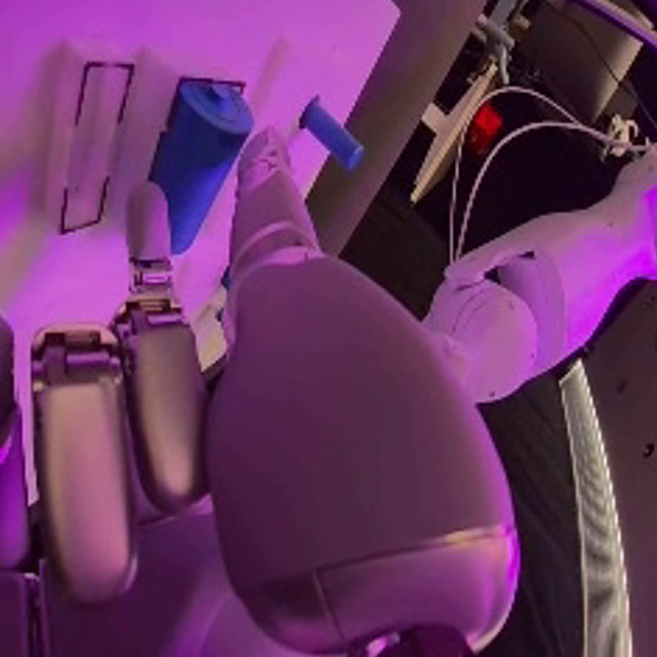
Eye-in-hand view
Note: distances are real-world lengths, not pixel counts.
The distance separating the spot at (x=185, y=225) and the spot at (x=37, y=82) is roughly 7.7 centimeters.
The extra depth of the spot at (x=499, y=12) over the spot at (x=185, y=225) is 92.5 centimeters.
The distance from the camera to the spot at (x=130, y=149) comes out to 11.5 centimeters.
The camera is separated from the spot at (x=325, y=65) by 22.4 centimeters.
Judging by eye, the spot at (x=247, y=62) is 15.8 centimeters from the camera.
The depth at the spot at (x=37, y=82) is 7.7 centimeters.
